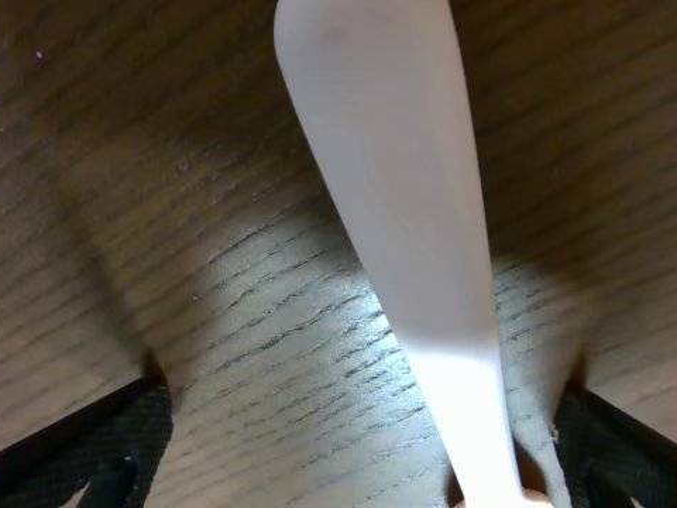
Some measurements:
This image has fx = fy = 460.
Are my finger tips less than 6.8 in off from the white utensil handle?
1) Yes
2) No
1
